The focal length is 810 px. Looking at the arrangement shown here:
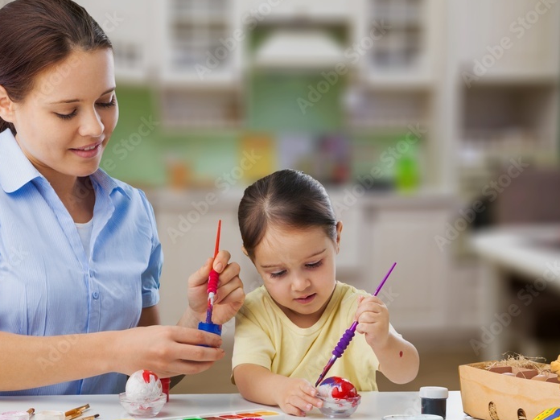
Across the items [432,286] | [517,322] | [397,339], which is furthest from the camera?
[432,286]

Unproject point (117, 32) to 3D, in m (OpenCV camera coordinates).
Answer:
(-0.95, -1.03, 4.70)

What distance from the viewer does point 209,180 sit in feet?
17.1

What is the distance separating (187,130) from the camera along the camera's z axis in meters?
5.19

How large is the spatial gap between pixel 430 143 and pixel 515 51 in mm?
799

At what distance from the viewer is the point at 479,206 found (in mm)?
4922

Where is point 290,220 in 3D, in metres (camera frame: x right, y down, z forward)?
(0.02, 0.02, 1.25)

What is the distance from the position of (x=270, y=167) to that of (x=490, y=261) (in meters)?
2.24

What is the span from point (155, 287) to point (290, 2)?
3824 millimetres

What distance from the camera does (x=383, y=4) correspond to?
5.11 metres

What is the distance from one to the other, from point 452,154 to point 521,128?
2.39 feet

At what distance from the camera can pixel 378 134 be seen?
5.41m

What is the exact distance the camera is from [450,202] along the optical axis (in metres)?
4.88

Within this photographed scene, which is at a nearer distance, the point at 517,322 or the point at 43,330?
the point at 43,330

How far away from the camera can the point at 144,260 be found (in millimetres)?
1387

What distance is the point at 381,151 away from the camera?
5.40 m

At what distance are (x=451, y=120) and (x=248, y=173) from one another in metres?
1.34

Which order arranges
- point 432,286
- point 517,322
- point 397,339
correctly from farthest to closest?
point 432,286, point 517,322, point 397,339

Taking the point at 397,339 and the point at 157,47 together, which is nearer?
the point at 397,339

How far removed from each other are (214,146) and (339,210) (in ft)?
3.41

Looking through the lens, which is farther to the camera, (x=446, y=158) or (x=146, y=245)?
(x=446, y=158)

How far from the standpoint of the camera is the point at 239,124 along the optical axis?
5188 millimetres

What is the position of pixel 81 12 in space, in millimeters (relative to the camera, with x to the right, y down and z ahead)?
(-313, -312, 1275)
